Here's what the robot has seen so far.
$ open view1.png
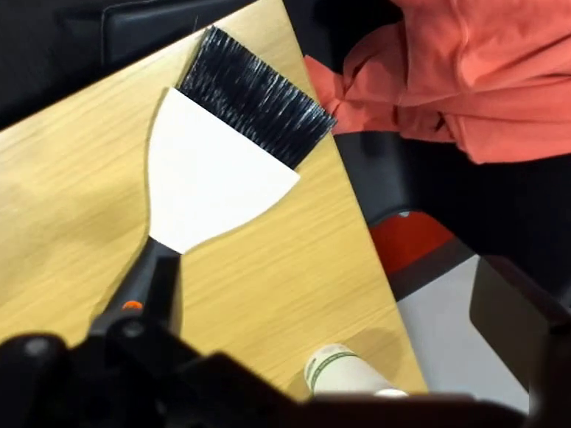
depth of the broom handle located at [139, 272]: 47.8 centimeters
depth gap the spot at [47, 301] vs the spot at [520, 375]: 33.6 centimeters
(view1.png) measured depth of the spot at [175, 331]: 13.2 centimeters
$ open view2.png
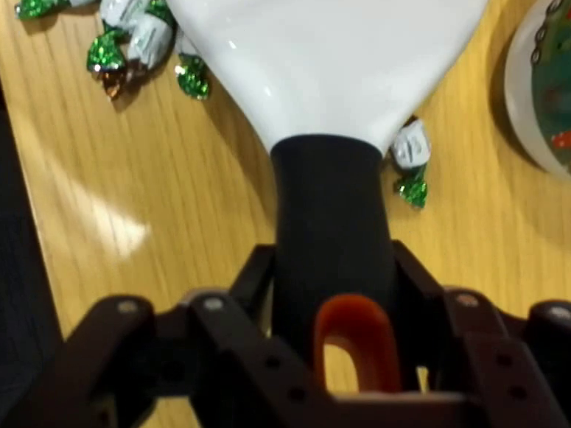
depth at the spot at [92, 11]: 25.0 centimeters
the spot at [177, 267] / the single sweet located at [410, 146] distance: 13.3 centimeters
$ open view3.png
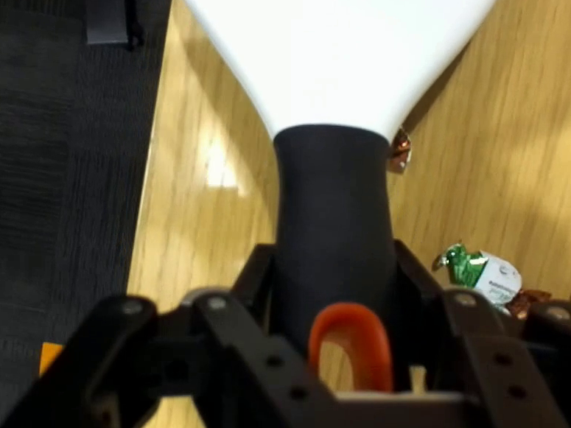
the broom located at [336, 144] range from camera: 16.0 centimeters
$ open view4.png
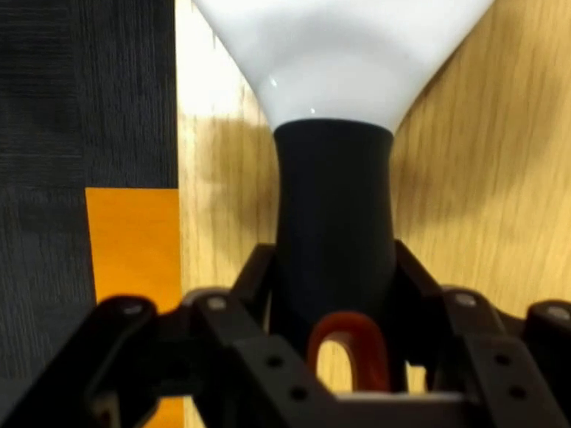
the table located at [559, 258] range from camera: 30.2 centimeters
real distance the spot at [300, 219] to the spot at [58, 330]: 115.0 centimeters
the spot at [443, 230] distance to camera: 29.4 centimeters
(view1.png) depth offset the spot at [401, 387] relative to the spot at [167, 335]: 58.2 centimeters
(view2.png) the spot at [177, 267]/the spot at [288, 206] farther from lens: The spot at [177, 267]
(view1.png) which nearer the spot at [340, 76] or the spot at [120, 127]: The spot at [120, 127]
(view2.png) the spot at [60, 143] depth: 25.7 centimeters
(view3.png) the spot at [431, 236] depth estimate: 26.9 centimeters
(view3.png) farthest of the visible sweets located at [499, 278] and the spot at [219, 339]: The visible sweets located at [499, 278]
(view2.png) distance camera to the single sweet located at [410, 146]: 27.8 centimeters
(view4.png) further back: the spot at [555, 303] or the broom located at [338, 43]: The broom located at [338, 43]
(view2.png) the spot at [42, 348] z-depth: 99.6 centimeters
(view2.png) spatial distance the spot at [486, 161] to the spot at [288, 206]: 18.4 centimeters
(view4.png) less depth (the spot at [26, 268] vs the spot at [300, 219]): The spot at [300, 219]
